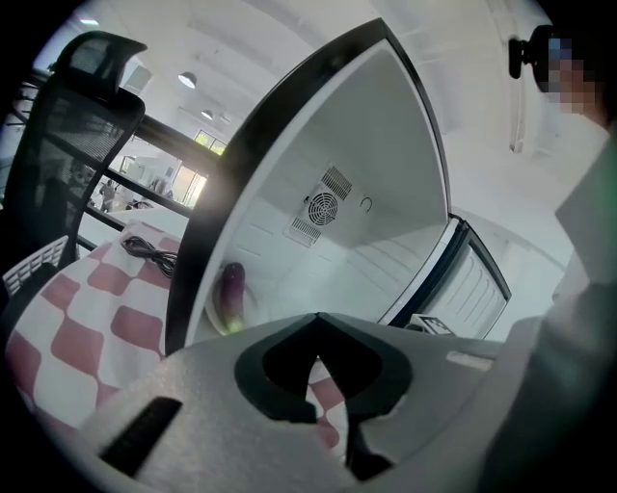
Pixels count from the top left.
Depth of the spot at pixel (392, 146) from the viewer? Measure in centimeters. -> 19
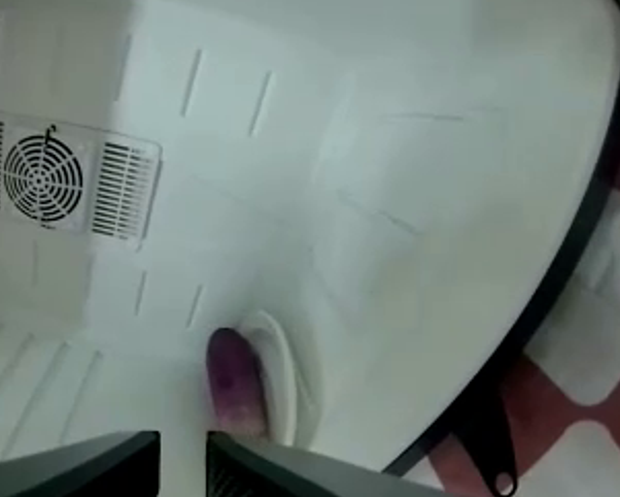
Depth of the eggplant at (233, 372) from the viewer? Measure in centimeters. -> 27
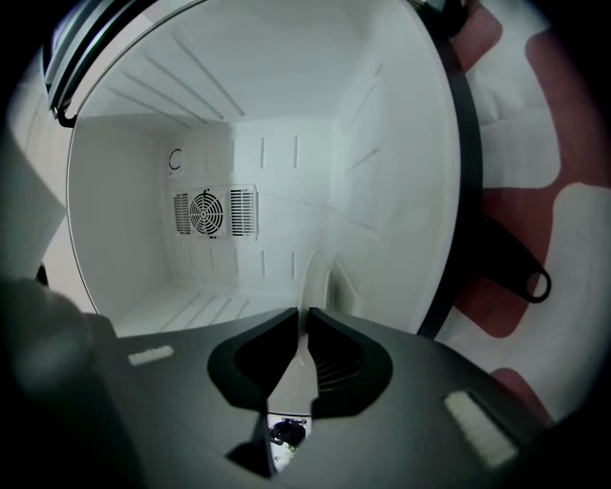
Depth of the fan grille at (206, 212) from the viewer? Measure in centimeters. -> 25
